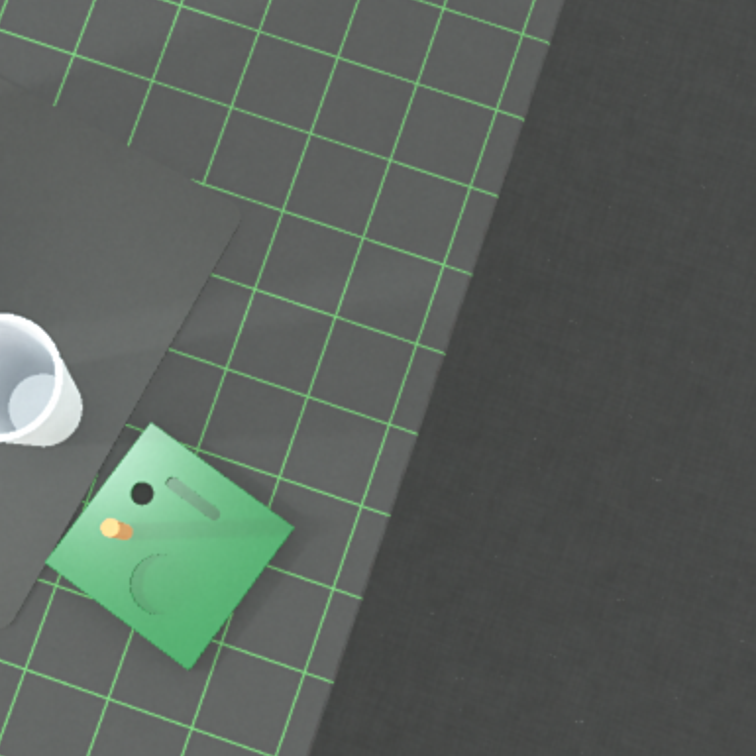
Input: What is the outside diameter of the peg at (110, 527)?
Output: 10 millimetres
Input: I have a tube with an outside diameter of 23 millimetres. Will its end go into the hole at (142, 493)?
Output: no
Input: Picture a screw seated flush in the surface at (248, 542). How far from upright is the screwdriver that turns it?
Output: 0°
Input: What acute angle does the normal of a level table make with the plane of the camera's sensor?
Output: 79°
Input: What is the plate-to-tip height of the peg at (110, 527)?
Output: 52 millimetres
